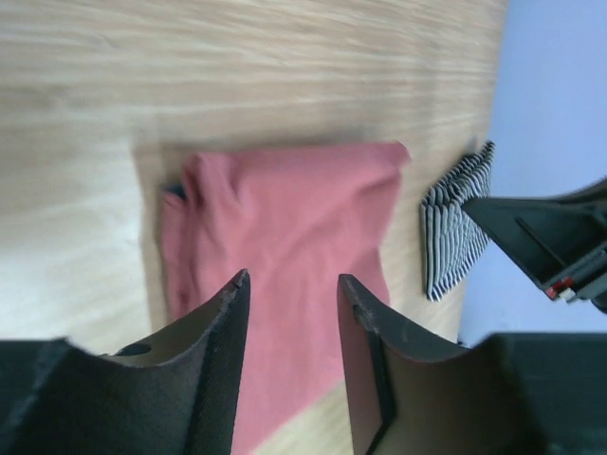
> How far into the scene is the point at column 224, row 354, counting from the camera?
Approximately 8.6 centimetres
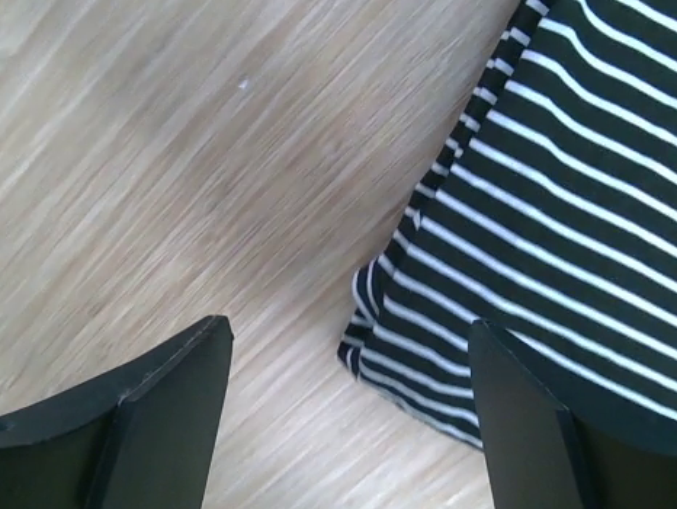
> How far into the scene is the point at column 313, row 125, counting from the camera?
Approximately 21.0 centimetres
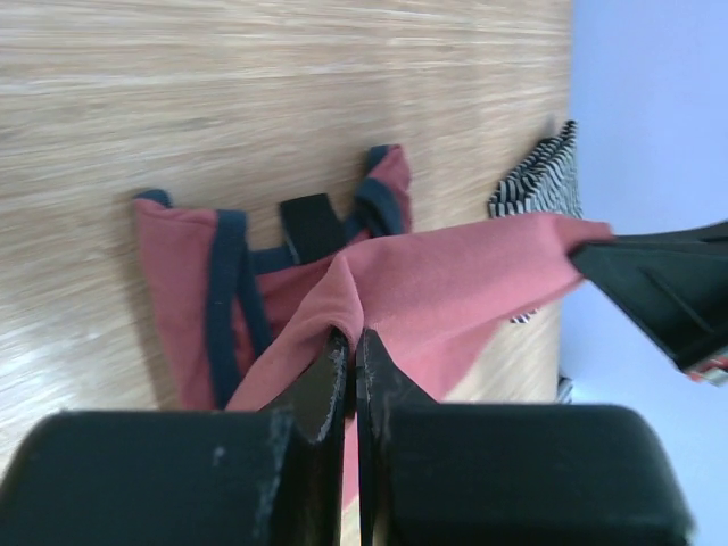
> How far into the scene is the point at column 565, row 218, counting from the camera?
Approximately 23.9 centimetres
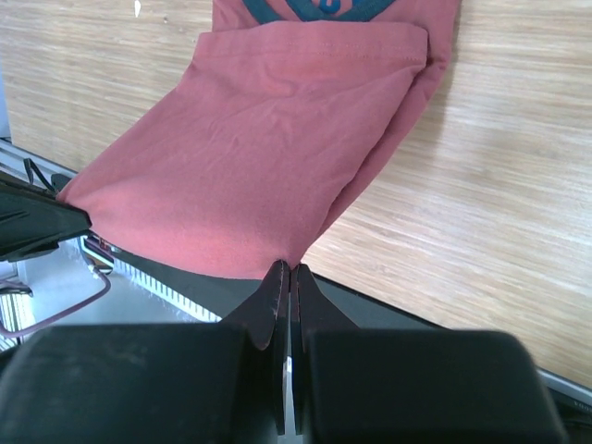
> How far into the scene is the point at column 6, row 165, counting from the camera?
Approximately 64.6 centimetres
